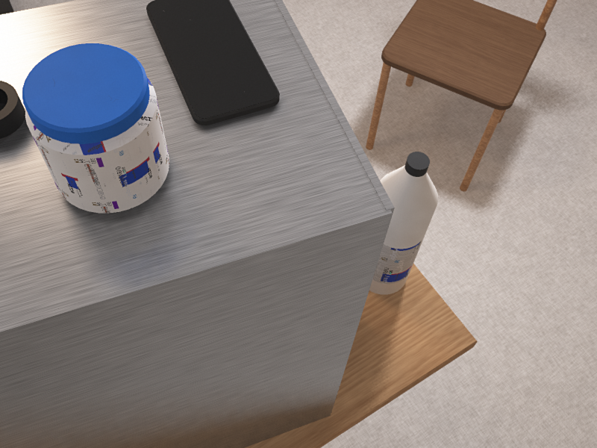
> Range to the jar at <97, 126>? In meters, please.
Roughly 0.399 m.
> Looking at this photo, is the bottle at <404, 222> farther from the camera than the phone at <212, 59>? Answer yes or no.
Yes.
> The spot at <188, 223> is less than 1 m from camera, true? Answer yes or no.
Yes.
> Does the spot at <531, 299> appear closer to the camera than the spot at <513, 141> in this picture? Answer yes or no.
Yes.
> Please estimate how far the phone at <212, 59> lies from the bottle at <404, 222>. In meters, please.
Roughly 0.419 m.
